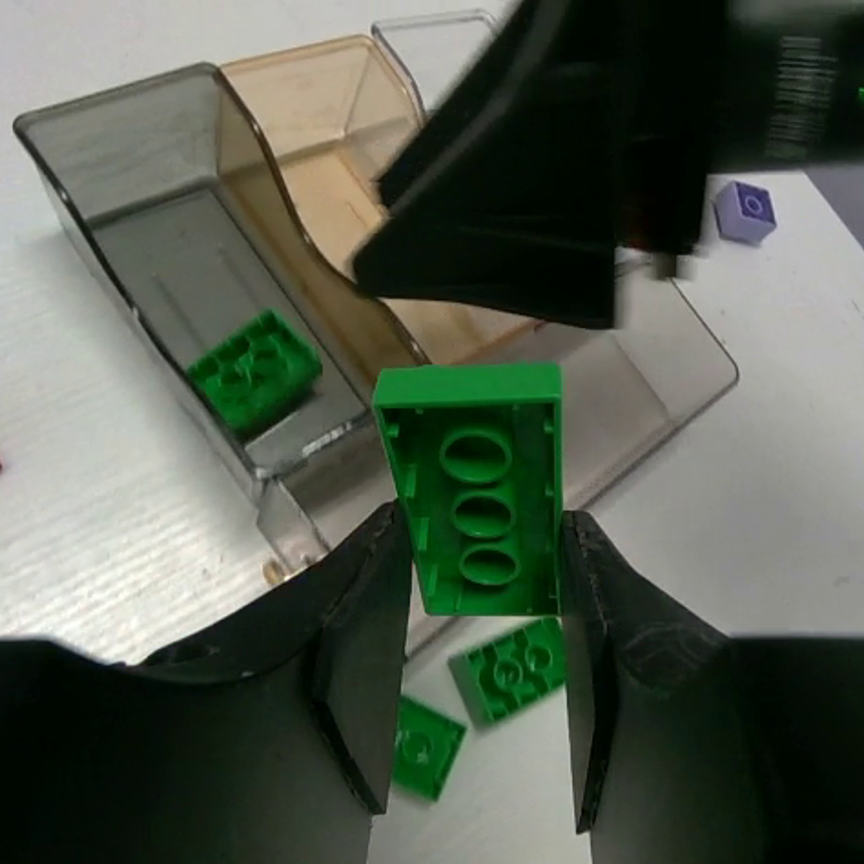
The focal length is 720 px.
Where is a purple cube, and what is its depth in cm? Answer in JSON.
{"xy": [742, 208], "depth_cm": 47.5}
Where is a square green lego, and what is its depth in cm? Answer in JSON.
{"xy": [431, 737], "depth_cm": 28.8}
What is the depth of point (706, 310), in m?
0.457
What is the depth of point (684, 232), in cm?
18.1
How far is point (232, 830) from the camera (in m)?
0.062
